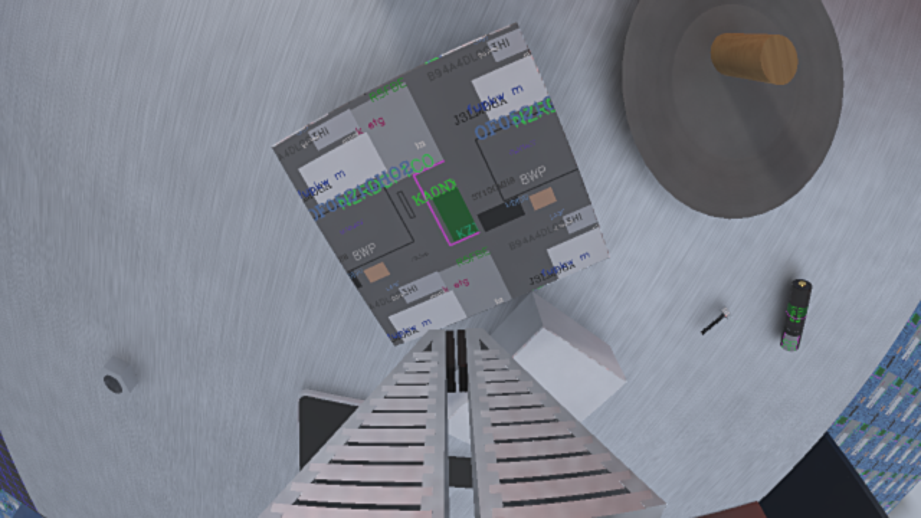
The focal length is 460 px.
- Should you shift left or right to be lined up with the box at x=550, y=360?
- My answer: right.
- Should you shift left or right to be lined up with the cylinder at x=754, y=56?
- My answer: right.
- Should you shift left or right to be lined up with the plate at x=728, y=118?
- My answer: right.
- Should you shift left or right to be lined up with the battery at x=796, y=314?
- My answer: right.
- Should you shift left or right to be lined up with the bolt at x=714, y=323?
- My answer: right.
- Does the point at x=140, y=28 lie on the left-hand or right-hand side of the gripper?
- Left, that's it.
